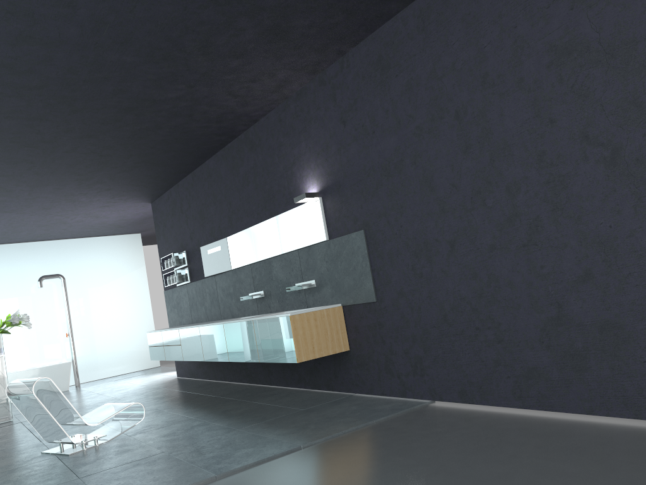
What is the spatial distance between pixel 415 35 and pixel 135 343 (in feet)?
41.0

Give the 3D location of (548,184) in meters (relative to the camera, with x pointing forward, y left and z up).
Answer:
(4.29, -1.73, 0.54)

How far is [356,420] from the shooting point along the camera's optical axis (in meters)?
5.34

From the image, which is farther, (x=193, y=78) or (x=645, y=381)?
(x=193, y=78)

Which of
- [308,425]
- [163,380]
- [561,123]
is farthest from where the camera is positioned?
[163,380]

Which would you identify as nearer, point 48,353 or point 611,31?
point 611,31

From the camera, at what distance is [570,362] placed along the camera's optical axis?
169 inches

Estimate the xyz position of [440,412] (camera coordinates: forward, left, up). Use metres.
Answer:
(5.15, -1.08, -1.45)

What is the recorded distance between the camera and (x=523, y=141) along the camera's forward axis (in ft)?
14.5

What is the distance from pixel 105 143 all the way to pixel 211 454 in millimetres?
4753

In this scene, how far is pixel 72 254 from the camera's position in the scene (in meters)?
14.7

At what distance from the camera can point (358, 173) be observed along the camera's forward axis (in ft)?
20.3

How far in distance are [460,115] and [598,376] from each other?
7.89 feet

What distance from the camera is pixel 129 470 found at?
16.1ft

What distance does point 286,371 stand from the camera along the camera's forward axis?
798 cm

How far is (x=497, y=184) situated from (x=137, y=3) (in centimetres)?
328

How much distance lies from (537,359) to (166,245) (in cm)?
871

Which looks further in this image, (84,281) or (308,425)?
(84,281)

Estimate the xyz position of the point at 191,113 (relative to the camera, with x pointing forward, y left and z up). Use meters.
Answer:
(7.18, 1.69, 1.80)

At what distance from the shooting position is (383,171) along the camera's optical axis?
19.1 ft

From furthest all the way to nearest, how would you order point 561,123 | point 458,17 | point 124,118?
1. point 124,118
2. point 458,17
3. point 561,123

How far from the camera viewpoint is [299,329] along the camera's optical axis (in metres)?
6.29

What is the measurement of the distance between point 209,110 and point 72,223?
7270mm
